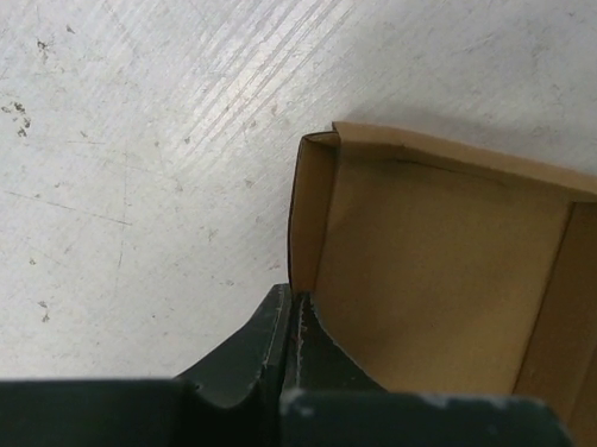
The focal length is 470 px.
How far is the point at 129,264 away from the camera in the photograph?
17.8 cm

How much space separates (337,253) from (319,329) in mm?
61

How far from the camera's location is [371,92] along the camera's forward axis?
0.14 m

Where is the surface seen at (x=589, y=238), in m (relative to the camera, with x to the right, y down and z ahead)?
(0.092, 0.005, 0.145)

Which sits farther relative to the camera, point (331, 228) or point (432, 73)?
point (331, 228)

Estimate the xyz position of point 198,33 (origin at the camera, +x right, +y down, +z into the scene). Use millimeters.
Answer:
(-31, -58, 146)

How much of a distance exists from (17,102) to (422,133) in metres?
0.14

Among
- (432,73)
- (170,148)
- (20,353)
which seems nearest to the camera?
(432,73)

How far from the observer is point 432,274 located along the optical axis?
16.4cm

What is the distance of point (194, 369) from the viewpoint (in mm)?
85

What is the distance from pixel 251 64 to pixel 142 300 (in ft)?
0.32

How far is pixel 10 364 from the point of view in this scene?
0.672ft

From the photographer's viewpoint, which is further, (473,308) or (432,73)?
(473,308)

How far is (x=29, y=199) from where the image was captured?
0.572 feet

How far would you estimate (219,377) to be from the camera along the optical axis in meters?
0.08

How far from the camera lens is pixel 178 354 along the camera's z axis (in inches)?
7.46

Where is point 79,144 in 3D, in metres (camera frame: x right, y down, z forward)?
(-0.076, -0.027, 0.164)

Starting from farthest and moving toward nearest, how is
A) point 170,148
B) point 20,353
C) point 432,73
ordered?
point 20,353 > point 170,148 > point 432,73

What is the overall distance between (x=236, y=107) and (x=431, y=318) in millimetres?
101

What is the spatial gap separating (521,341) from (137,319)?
0.485 ft

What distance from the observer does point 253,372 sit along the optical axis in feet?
0.27

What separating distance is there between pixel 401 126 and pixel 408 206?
2.7 cm
